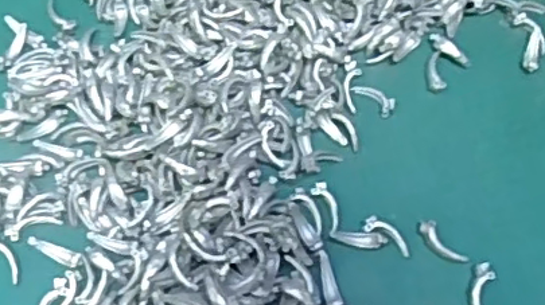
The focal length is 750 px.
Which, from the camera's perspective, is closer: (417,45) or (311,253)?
(311,253)

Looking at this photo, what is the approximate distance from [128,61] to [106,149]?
0.131ft

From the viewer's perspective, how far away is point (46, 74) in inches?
11.74

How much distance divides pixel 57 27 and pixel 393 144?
0.147 meters

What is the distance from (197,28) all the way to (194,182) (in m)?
0.067

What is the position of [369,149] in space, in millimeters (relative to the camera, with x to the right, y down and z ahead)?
(38, -1, 302)

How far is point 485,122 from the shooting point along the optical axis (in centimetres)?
31.5

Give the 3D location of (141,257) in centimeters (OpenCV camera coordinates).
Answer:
(-4.7, 3.8, 26.8)

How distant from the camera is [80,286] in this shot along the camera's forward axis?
268 mm

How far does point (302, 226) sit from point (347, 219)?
1.8 centimetres

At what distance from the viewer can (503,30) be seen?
1.091 feet

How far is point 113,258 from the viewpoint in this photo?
0.272m

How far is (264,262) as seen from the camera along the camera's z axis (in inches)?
10.77

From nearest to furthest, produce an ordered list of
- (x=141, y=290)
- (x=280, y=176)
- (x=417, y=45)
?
(x=141, y=290) < (x=280, y=176) < (x=417, y=45)

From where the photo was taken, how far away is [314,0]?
0.320 meters

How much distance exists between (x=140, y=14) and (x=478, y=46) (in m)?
0.146

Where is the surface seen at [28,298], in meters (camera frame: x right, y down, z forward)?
(-0.087, 0.053, 0.266)

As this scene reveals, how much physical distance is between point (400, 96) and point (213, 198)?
9.2 cm

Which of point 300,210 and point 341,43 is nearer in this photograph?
point 300,210

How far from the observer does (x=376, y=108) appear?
12.15 inches

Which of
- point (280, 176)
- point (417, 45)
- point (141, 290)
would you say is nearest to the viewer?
point (141, 290)

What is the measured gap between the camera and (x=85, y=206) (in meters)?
0.279

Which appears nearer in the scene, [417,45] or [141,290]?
[141,290]
